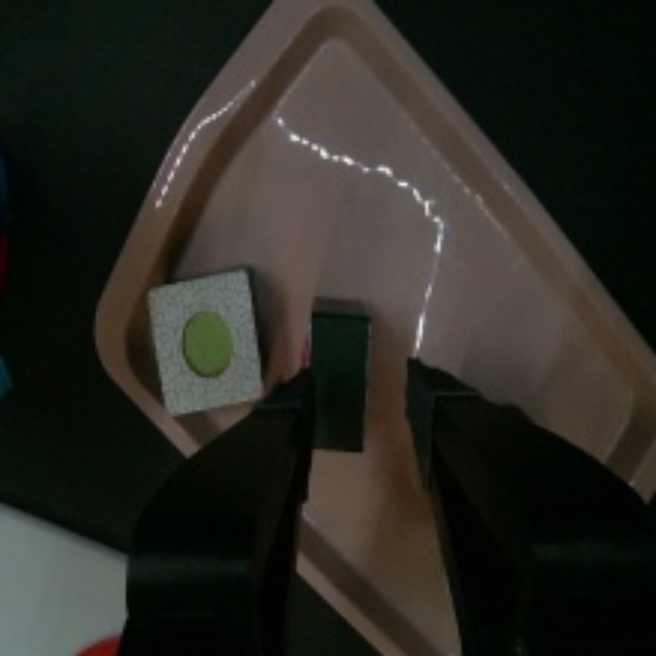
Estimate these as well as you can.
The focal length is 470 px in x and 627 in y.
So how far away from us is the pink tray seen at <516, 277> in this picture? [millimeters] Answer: 206 mm
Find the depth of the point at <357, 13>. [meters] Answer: 0.174 m
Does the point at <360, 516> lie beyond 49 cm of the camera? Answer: no
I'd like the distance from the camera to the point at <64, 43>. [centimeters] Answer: 19.2 cm
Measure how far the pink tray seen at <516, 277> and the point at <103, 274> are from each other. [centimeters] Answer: 18.1 cm
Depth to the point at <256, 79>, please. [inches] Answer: 7.0 in
